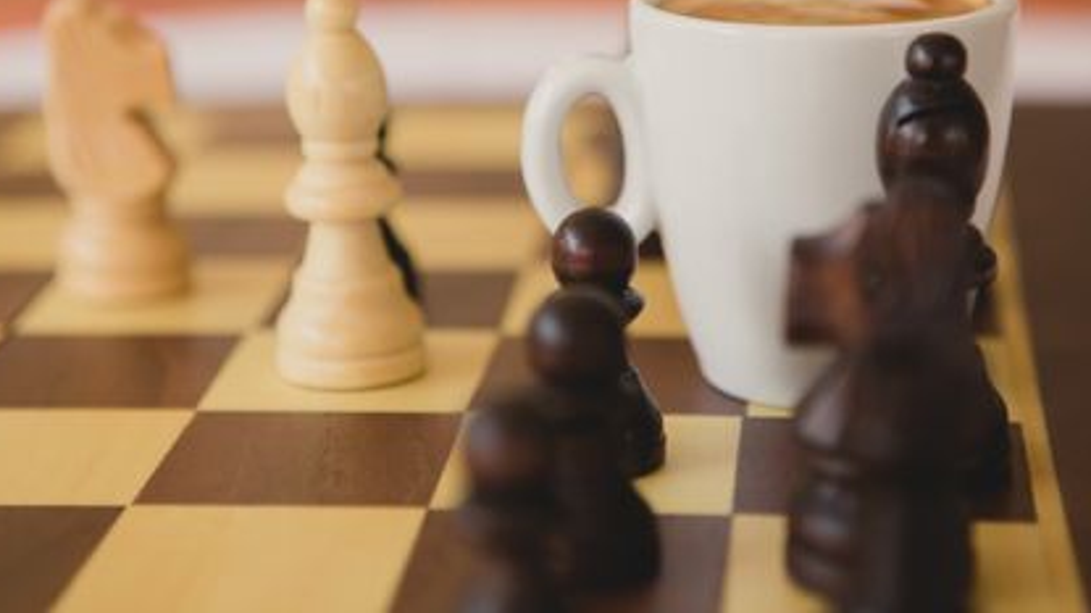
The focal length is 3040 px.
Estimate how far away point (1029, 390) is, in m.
0.543
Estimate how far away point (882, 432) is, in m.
0.439
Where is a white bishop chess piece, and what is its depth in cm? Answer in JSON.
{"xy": [343, 217], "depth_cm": 56.3}
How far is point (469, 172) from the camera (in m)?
0.716
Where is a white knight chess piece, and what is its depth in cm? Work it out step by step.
Location: (111, 153)
Edges: (90, 1), (130, 298)
Apparent span = √((130 - 90)² + (298 - 1)²) = 300 px
True span ≈ 6.0 cm
Depth = focal length · true span / apparent span = 3040 · 6.0 / 300 = 60.8 cm
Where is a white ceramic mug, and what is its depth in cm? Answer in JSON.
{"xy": [755, 146], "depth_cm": 50.9}
